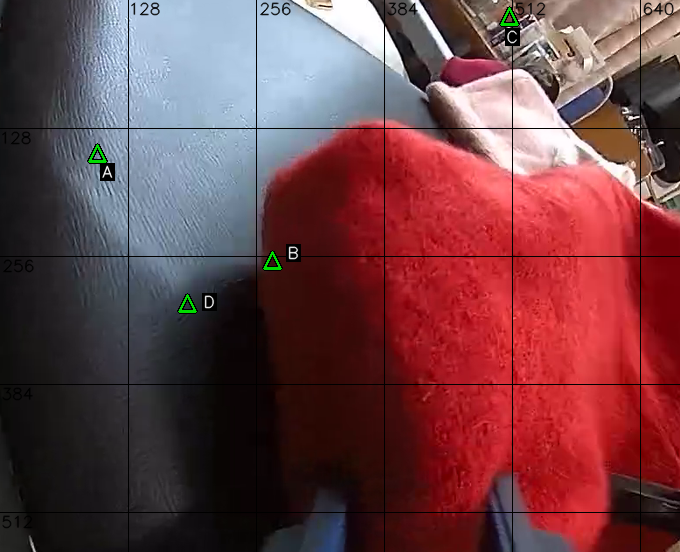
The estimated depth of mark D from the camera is 6.3 inches.
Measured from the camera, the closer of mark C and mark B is mark B.
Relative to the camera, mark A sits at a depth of 6.4 inches.
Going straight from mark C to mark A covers 56.3 inches.
